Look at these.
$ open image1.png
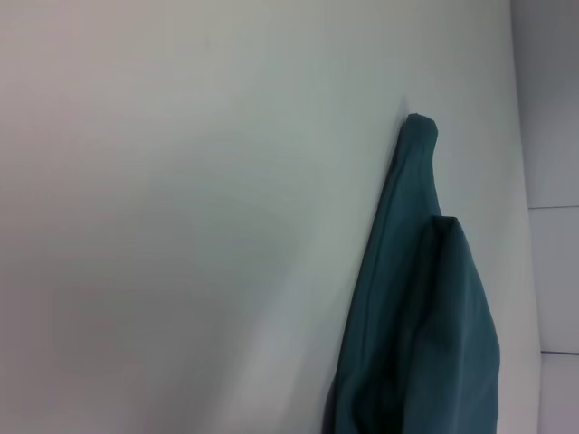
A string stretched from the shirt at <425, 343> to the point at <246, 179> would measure 0.13 m.
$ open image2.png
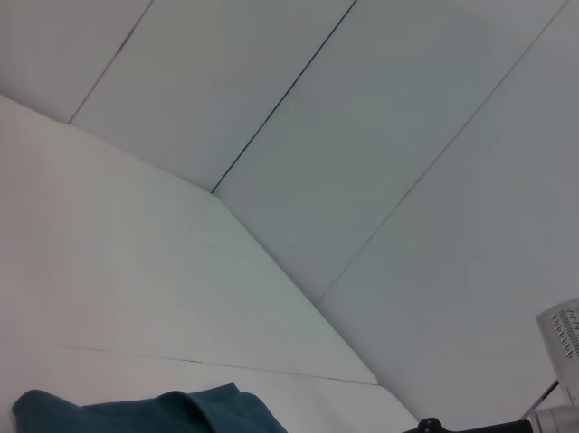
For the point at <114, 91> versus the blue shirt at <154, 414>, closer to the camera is the blue shirt at <154, 414>.
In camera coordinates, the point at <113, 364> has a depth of 0.46 m.
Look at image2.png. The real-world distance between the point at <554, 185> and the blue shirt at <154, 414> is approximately 0.69 m.
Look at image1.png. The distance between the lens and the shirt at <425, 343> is 0.24 m.
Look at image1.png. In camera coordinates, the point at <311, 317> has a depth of 0.19 m.
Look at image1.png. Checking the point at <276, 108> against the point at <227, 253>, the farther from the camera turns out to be the point at <276, 108>.
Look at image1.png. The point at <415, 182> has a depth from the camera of 0.30 m.
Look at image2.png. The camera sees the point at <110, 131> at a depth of 1.00 m.
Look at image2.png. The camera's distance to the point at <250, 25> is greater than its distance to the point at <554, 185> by 0.20 m.
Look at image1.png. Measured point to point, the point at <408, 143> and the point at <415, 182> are 0.02 m apart.
